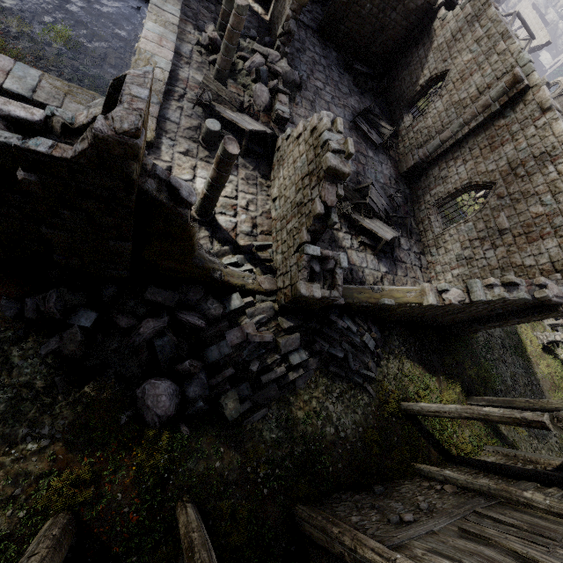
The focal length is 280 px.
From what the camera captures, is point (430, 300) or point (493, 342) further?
point (493, 342)

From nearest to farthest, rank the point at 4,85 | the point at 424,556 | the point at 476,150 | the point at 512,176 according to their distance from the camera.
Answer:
1. the point at 424,556
2. the point at 4,85
3. the point at 512,176
4. the point at 476,150

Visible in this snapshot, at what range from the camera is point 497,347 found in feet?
54.3

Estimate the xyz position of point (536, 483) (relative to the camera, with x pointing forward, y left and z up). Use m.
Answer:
(8.45, -7.65, -6.06)

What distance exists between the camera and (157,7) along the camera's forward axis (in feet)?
40.5

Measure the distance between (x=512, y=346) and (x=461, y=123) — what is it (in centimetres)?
1344

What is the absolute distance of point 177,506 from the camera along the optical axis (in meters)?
6.29

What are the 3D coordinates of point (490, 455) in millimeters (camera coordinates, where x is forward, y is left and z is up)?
(11859, -8802, -7319)

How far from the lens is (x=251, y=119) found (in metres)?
12.3

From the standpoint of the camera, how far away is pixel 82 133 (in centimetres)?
429

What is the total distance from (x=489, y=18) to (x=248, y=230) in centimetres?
1713

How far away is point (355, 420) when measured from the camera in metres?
9.70

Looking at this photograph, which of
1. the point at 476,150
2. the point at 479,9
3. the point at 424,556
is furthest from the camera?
the point at 479,9

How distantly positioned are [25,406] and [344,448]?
27.9 feet

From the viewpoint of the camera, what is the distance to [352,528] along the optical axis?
6195 mm

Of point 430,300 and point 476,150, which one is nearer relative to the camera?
point 430,300

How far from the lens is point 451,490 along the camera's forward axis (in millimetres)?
8273

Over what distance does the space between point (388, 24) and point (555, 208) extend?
1659 cm

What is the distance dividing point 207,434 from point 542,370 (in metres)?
20.6

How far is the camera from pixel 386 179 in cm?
1667

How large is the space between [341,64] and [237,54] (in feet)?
30.8

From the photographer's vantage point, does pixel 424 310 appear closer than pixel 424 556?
No

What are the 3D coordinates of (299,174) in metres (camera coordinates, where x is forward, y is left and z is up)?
(9.73, -0.62, 3.69)
